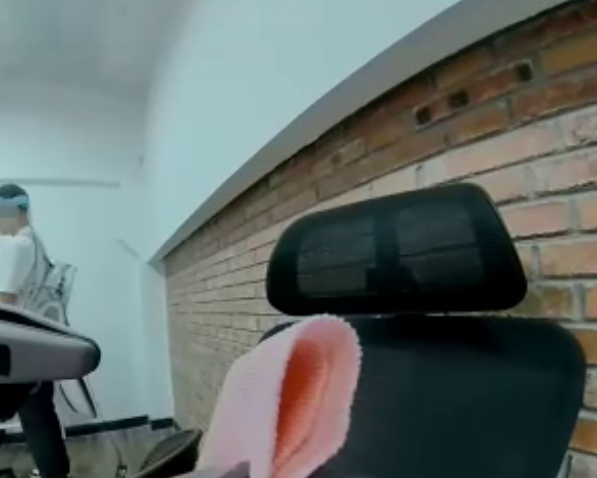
deeper object, the spot at x=259, y=218 vs the spot at x=52, y=132:
The spot at x=52, y=132
dist the spot at x=259, y=218 to the spot at x=52, y=132:
244 cm
viewer distance to the spot at x=296, y=306:
50 cm
